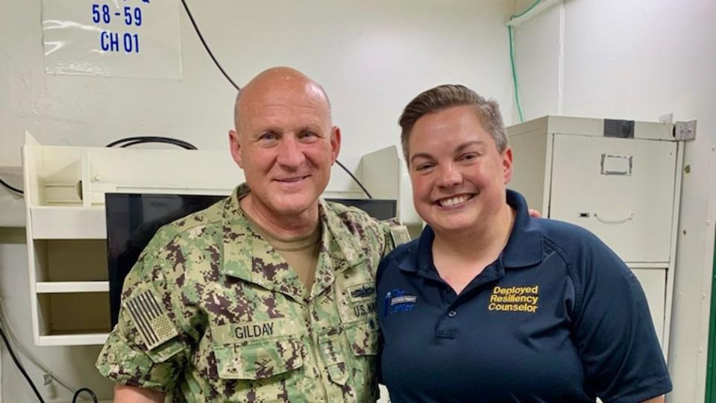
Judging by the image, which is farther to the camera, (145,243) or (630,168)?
(630,168)

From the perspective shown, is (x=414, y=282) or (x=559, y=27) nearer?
(x=414, y=282)

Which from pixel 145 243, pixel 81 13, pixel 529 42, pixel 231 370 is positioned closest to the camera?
pixel 231 370

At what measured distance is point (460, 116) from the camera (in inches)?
37.5

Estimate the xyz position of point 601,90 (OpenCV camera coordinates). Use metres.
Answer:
(1.03, -0.47, 1.93)

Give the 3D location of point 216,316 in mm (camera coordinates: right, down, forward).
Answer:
(-308, 249, 989)

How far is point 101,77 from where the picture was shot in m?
1.91

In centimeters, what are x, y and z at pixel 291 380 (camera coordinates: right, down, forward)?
(-15, 39, 100)

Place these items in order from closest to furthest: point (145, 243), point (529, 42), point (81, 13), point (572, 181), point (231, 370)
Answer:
1. point (231, 370)
2. point (145, 243)
3. point (572, 181)
4. point (81, 13)
5. point (529, 42)

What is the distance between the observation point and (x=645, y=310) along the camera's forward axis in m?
0.85

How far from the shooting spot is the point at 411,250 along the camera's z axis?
3.62 ft

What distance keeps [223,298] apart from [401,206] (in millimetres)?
1083

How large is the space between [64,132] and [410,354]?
1.71 m

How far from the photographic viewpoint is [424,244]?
1085 mm

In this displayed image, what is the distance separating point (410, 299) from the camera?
1015 millimetres

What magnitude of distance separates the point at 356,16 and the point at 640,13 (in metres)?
1.20

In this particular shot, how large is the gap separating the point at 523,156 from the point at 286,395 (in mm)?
1202

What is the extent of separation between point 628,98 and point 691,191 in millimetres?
449

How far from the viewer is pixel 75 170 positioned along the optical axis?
65.9 inches

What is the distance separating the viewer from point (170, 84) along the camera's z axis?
1.99 metres

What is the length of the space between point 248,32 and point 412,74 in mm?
826

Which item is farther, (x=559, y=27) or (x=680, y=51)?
(x=559, y=27)

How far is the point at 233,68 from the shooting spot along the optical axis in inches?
81.0
